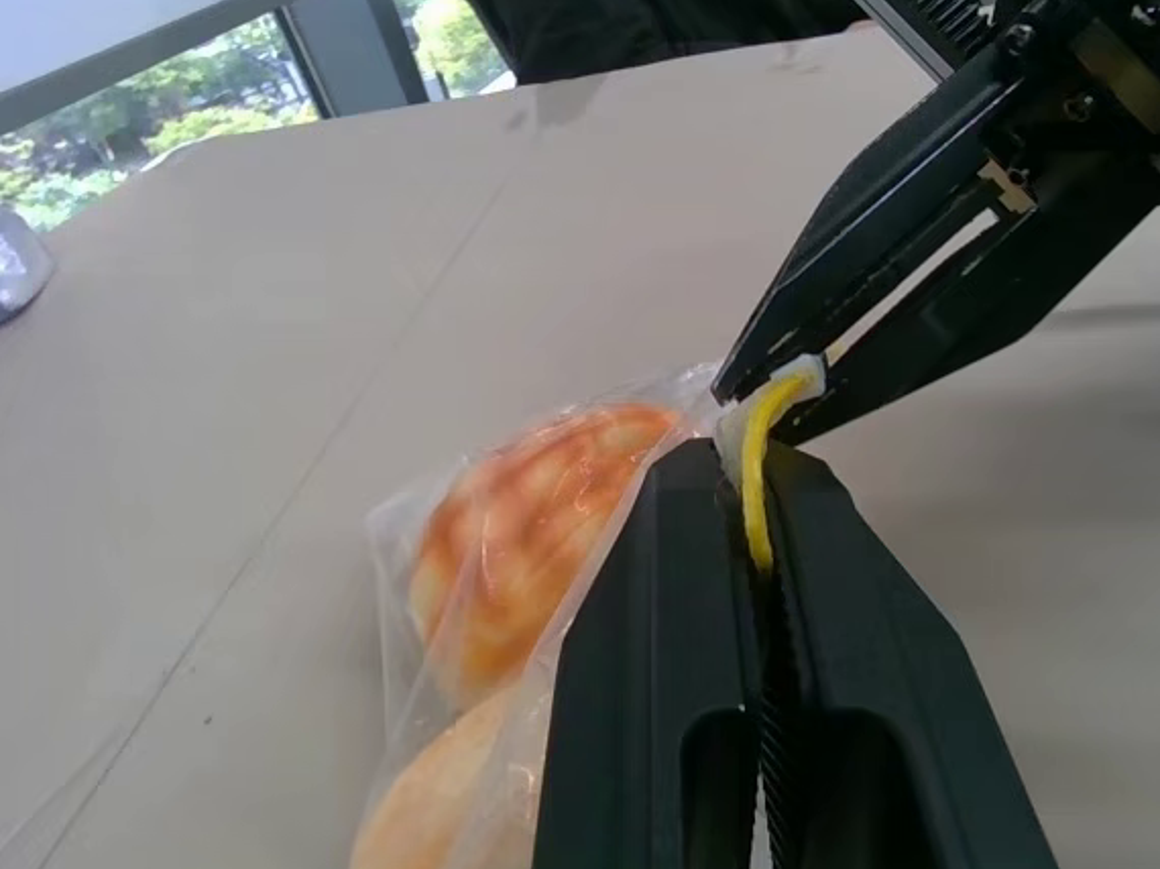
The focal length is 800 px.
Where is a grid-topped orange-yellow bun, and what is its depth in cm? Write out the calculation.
Position in the image: (513, 532)
Endpoints: (431, 662), (589, 410)
Size in pixels = sqrt((589 - 431)**2 + (662 - 410)**2) = 297 px
Real size ~ 7.1 cm
Distance = focal length * real size / size in pixels = 800 * 7.1 / 297 = 19.1 cm
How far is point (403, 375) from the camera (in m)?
0.313
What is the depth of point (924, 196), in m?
0.118
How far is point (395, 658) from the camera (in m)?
0.198
